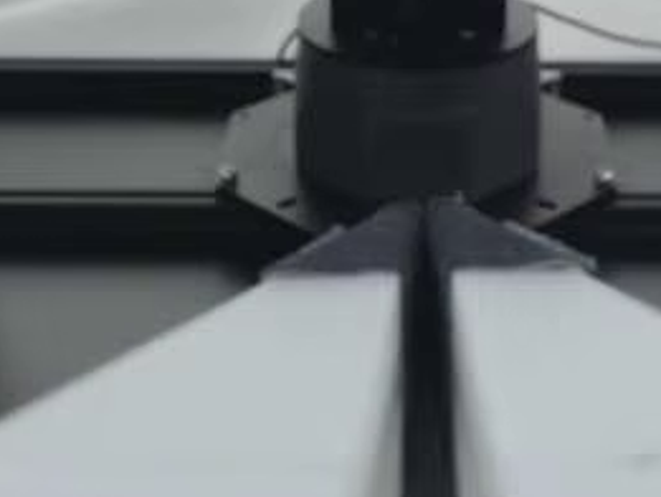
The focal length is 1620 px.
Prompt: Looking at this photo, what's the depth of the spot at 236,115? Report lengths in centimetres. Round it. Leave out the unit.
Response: 87

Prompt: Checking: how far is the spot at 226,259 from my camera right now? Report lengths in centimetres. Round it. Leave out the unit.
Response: 79

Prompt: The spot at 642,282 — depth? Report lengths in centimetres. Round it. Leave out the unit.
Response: 76

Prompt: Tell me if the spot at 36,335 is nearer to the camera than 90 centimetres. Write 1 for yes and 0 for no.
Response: 1

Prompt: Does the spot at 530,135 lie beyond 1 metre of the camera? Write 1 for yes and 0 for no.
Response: 0

